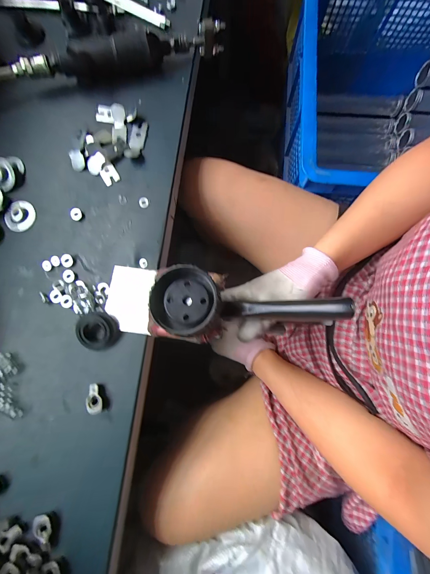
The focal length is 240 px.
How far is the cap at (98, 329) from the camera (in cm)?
27.1
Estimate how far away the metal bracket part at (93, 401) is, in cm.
26.1
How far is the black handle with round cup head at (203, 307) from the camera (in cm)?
23.2
